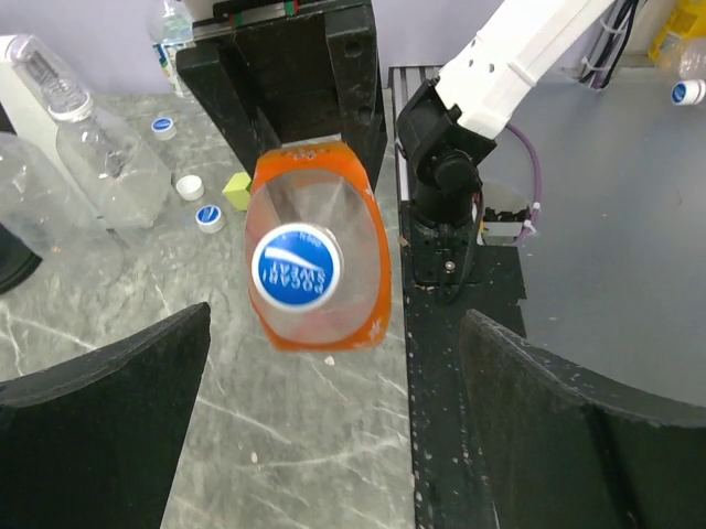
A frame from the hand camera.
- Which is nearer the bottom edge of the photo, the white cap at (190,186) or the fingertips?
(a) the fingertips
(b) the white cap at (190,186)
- (a)
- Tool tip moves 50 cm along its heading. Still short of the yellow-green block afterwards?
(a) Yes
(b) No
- (b)
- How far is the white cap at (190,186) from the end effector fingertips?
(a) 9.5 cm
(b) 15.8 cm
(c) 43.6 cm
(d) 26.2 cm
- (c)
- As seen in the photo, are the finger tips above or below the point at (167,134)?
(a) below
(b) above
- (a)
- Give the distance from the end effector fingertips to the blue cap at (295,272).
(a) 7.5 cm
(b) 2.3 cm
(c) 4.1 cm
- (b)
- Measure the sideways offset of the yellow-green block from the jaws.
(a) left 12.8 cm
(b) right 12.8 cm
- (a)
